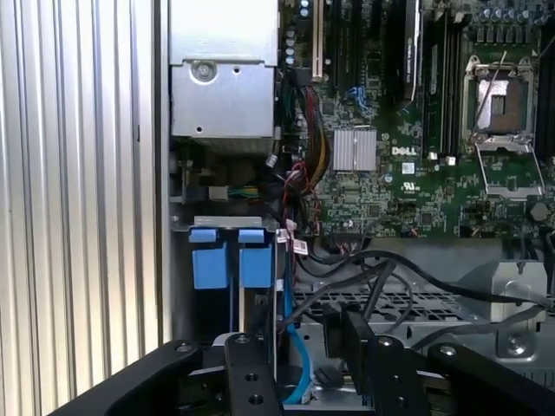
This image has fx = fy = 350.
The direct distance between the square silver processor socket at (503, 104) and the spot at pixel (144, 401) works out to 42.2 centimeters.
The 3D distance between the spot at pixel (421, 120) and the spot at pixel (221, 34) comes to 24.2 centimeters.
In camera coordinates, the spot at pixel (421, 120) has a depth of 36.0 centimeters.
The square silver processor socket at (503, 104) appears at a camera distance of 36.2 centimeters.
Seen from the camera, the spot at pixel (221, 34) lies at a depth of 20.7 centimeters.
